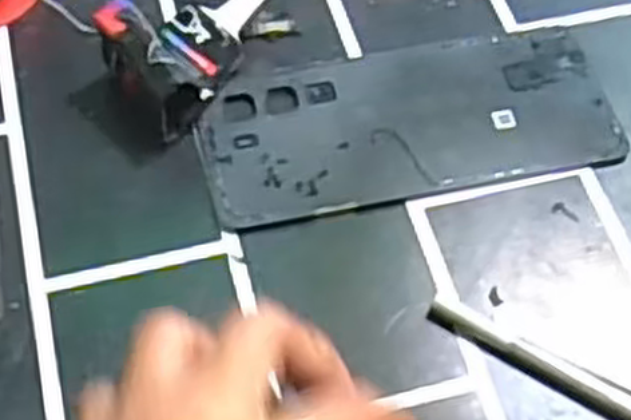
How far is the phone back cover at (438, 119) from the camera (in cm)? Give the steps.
Edges: (202, 162), (603, 89)
Actual size: about 16.3 cm
Size in the image = sqrt((603 - 202)^2 + (162 - 89)^2) = 408 px
Focal length: about 1040 px
Distance = focal length * actual size / size in the image = 1040 * 16.3 / 408 = 41.5 cm
